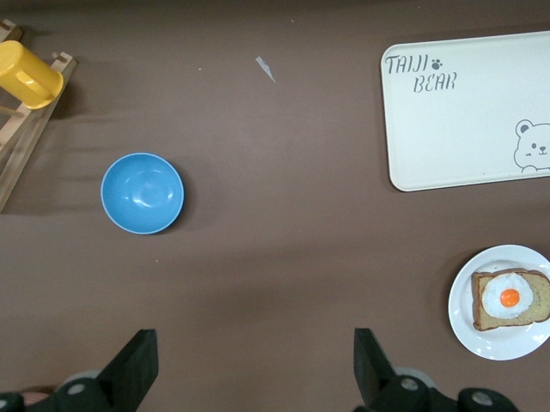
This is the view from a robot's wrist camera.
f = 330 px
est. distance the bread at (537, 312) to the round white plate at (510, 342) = 75 millimeters
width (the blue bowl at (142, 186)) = 134 millimeters
